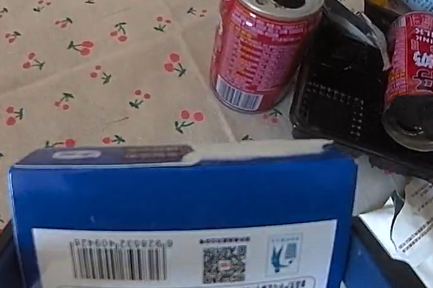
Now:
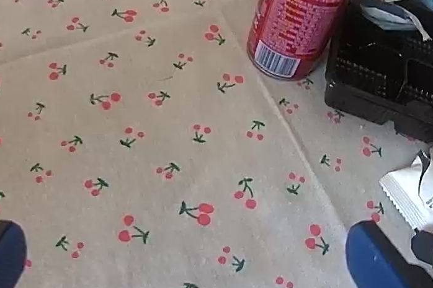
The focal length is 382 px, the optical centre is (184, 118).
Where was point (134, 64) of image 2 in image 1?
[89, 104]
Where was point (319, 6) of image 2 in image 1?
[277, 46]
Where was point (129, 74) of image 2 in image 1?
[84, 116]
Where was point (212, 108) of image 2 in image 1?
hidden
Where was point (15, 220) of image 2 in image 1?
out of view
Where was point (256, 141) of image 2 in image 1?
hidden
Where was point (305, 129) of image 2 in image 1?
hidden
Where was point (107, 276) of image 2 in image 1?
out of view
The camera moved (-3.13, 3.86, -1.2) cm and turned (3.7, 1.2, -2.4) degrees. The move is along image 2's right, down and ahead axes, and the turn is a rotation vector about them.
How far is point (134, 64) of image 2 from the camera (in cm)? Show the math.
Match in image 1: (89, 104)
Lens distortion: small
Without the rotation = (89, 104) rotated by (-3.7, -1.2, 2.4) degrees = (81, 125)
Shift in y = 125 − 64 = 61 px
Pixels from centre = 125 − 118 = 7 px
Depth = (focal length × move down − pixels from centre × move ahead) / shift = (382 × 3.86 − 7 × (-1.2)) / 61 = (1474.52 − (-8.4)) / 61 = 1482.92 / 61 = 24.3 cm
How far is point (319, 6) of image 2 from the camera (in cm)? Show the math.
Match in image 1: (277, 46)
Lens distortion: too large to triangulate
Estimated depth ≈ 18.9 cm
